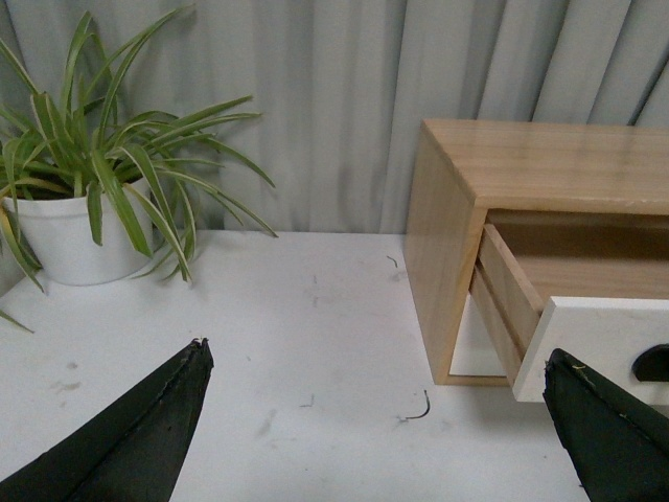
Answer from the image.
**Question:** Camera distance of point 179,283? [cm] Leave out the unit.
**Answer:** 56.8

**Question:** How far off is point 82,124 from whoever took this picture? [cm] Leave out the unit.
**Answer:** 53.8

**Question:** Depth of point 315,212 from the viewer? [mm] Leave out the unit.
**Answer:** 686

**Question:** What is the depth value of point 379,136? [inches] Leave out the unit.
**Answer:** 23.9

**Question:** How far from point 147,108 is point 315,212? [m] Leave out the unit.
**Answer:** 0.291

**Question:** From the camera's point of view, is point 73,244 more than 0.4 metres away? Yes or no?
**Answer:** yes

